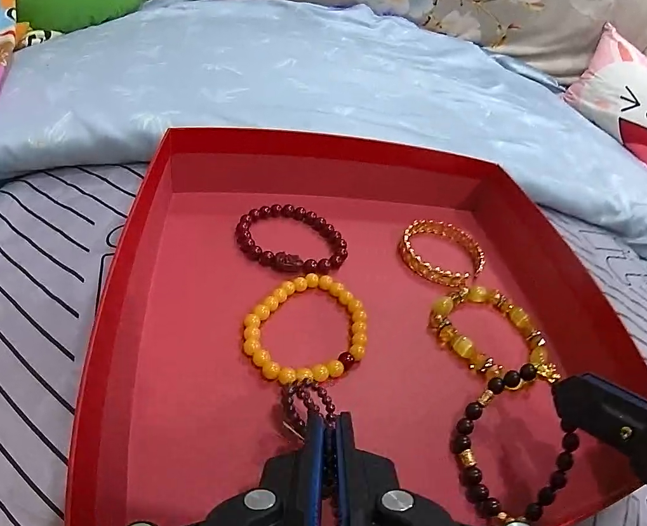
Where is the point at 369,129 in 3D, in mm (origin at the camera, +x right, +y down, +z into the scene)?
(37, -111, 309)

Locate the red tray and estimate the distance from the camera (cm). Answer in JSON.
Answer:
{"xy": [99, 354], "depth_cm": 11.1}

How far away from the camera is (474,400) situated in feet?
0.560

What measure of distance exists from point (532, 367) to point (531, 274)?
0.086m

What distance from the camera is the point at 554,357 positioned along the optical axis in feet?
0.656

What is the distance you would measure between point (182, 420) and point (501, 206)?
0.825 ft

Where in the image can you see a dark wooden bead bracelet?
(512,450)

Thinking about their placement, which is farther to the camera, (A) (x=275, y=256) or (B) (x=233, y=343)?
(A) (x=275, y=256)

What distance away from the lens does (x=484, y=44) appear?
37.00 inches

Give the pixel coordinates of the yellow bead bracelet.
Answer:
(305, 328)

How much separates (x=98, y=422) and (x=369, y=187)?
0.228 meters

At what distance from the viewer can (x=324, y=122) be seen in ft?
0.984

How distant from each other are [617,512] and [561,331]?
0.373 feet

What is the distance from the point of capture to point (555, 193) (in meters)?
0.334

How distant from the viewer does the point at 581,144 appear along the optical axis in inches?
20.63

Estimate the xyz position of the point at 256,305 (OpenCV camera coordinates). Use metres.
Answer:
(-0.033, 0.021, 0.192)

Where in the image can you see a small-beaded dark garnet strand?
[297, 405]

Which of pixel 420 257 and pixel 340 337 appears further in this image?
pixel 420 257

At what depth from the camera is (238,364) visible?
16.4 cm

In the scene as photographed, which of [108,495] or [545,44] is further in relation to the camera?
[545,44]

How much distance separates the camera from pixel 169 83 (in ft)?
1.040
